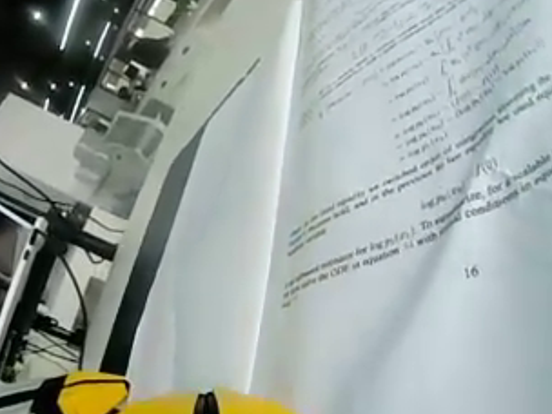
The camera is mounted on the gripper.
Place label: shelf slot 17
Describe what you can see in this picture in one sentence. A printed page with text and equations lies beside a blank white page on a pale surface, with yellow and black gripper parts at the bottom edge and a cluttered room with ceiling lights in the background.
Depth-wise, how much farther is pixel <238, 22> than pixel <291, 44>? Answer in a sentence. Seen from the camera, pixel <238, 22> lies further off than pixel <291, 44> by about 13.9 inches.
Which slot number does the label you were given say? Slot 17
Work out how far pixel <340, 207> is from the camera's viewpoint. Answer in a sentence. The distance between the lens and pixel <340, 207> is 4.8 inches.
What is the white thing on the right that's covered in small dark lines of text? It is a printed page with text and mathematical equations.
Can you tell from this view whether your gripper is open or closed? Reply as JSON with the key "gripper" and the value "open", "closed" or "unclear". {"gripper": "unclear"}
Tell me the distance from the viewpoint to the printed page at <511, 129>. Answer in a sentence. The printed page at <511, 129> sits 3.0 inches from the camera.
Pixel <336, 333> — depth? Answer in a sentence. Pixel <336, 333> is at a depth of 3.8 inches.
